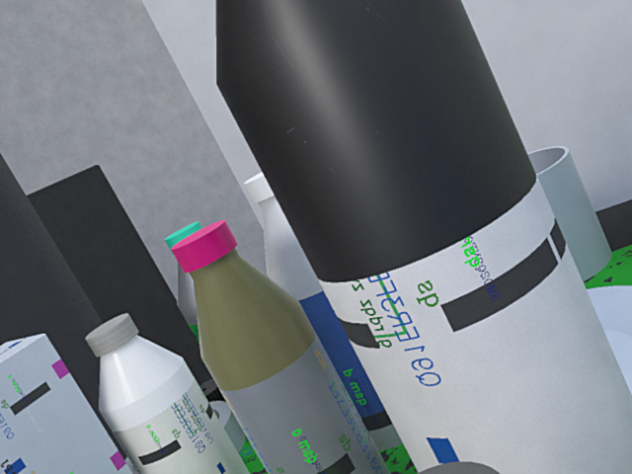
point (120, 352) camera distance:
41.6 cm.
camera distance point (82, 434) minus point (377, 306):
17.4 cm.
proximity winner the bottle at (272, 364) vs point (428, 33):
Point (428, 33).
point (521, 130) vs point (445, 401) farther:
Point (521, 130).
distance camera to point (472, 357):
21.5 cm.
the bottle at (272, 364) ↔ point (521, 130) distance:
53.8 cm.
